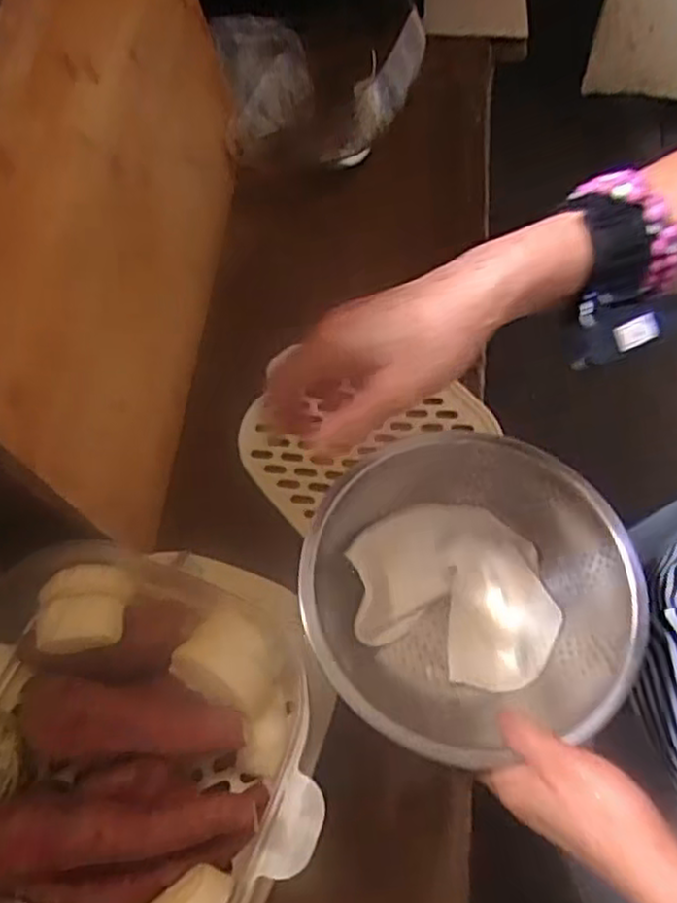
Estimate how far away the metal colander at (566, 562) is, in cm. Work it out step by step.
Endpoints: (299, 602), (648, 602)
Real size ≈ 25.0 cm
Size in pixels = 648 − 299 = 349 px
Focal length ≈ 720 px
Distance = focal length × real size / size in pixels = 720 × 25.0 / 349 = 51.6 cm
